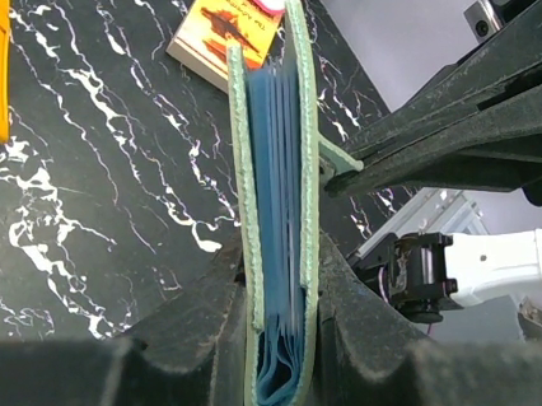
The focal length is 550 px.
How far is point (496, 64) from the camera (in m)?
0.149
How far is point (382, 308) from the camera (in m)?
0.088
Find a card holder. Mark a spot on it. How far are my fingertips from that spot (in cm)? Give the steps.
Where the fingertips would meet: at (284, 236), depth ≈ 14.9 cm
Card holder: at (270, 92), depth ≈ 10.6 cm
Ahead = object depth − fingertip depth = 10.6 − 14.9 = -4.3 cm
Right of the fingertips ≈ -0.2 cm
Down from the fingertips ≈ -3.3 cm
Distance = √(ahead² + right² + down²) = √((-4.3)² + (-0.2)² + (-3.3)²) = 5.4 cm
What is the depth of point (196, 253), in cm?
55.8
